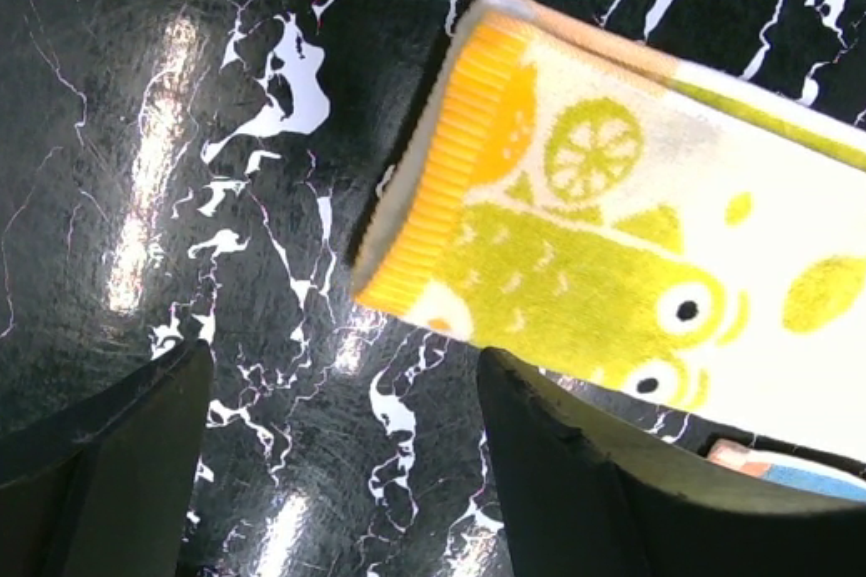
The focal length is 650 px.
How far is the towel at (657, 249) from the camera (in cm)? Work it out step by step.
Real size ~ 12.6 cm
Opposite edges: (609, 388), (719, 73)
Apparent size = sqrt((719 - 609)**2 + (388 - 73)**2) = 334 px
Distance from the camera = focal length * real size / apparent size = 650 * 12.6 / 334 = 24.5 cm
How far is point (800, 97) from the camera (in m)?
0.236
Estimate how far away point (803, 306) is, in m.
0.258
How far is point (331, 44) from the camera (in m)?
0.220
